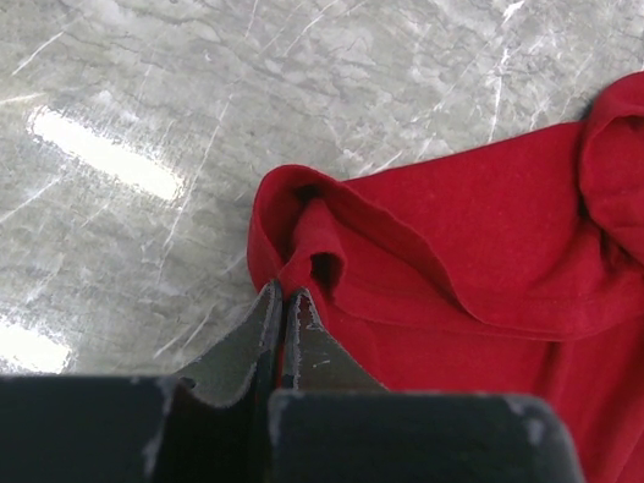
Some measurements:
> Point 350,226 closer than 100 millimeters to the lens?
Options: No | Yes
No
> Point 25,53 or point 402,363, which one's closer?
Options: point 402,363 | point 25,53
point 25,53
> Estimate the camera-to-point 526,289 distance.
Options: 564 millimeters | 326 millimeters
326 millimeters
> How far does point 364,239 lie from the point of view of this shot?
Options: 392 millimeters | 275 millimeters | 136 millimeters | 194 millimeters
275 millimeters
